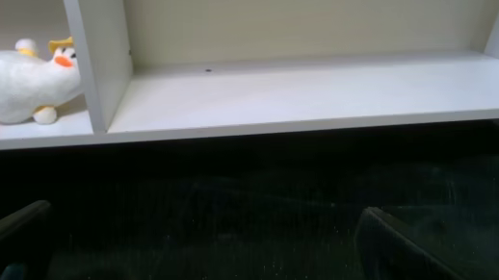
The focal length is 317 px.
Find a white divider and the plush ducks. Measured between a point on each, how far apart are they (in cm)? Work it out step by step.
White divider: pixel (92, 33), depth ~ 29.3 cm
Plush ducks: pixel (21, 86), depth ~ 31.5 cm
Difference in the image plane ~ 9.3 cm
Depth difference = 31.5 - 29.3 = 2.2 cm
Distance = sqrt(difference in the image plane**2 + depth difference**2) = sqrt(9.3**2 + 2.2**2) = 9.6 cm
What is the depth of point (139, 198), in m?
0.360
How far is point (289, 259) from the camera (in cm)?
27.9
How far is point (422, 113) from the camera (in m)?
0.328
